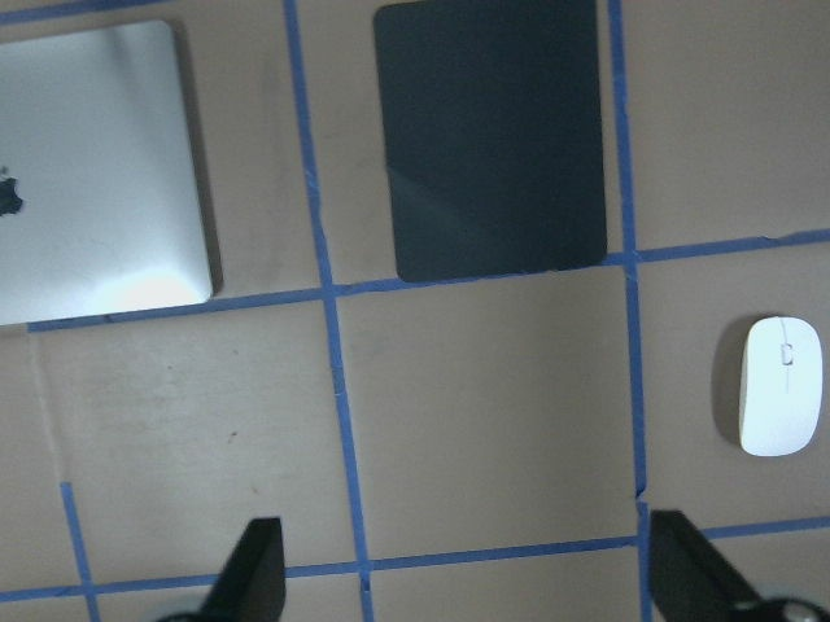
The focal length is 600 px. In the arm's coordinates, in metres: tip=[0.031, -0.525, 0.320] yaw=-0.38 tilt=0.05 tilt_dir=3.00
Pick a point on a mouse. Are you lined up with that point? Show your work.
Mouse: at (782, 376)
Going straight down, the gripper lands at: (452, 341)
Offset right in the image: about 0.251 m
Offset up in the image: about -0.028 m
Image right, in the arm's axes = (cos(yaw), sin(yaw)) = (cos(-0.38), sin(-0.38)) = (0.929, -0.371)
Image up, in the arm's axes = (-sin(yaw), cos(yaw)) = (0.371, 0.929)
Move = offset right * image right + offset up * image up = 0.251 * (0.929, -0.371) + (-0.028) * (0.371, 0.929) = (0.223, -0.119) m
Goal = tip + move = (0.031, -0.525) + (0.223, -0.119) = (0.254, -0.644) m
Distance to move = sqrt(0.223^2 + (-0.119)^2) = 0.253 m
Lined up (within 0.02 m)? 0.253 >= 0.02, so no
